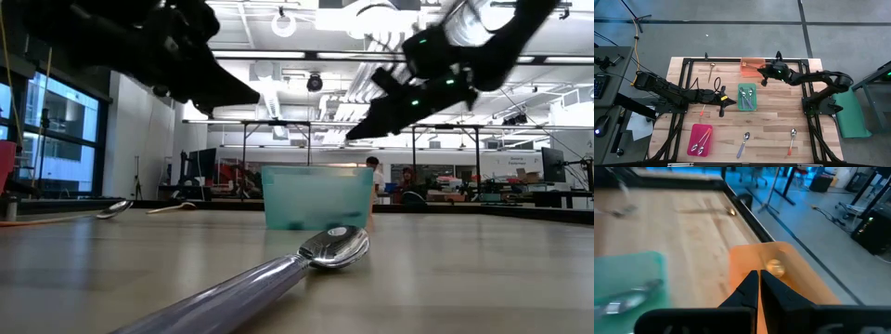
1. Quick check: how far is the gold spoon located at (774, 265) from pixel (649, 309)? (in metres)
0.219 metres
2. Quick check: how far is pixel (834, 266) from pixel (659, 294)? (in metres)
1.953 metres
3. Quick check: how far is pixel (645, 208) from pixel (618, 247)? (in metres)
0.156 metres
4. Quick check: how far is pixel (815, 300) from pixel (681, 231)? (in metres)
0.317 metres
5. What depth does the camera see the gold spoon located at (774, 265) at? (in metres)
0.295 metres
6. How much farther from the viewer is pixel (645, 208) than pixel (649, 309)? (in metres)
0.181 metres
